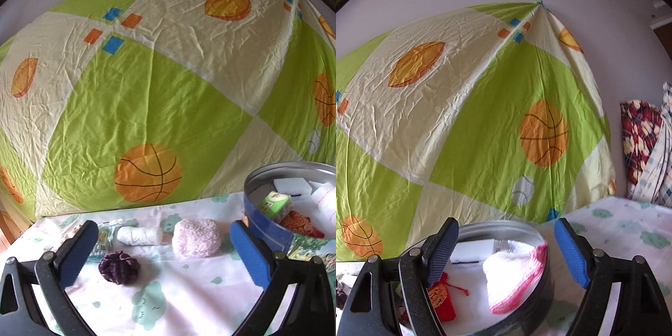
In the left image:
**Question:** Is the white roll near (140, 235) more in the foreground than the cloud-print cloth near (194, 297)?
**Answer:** No

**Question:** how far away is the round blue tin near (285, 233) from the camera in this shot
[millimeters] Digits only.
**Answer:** 126

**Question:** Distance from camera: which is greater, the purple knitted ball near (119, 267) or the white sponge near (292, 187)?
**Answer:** white sponge

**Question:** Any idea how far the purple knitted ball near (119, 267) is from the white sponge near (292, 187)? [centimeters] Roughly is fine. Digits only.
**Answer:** 36

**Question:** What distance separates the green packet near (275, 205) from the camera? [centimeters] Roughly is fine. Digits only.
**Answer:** 19

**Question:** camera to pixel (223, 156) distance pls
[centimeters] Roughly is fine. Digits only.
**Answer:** 33

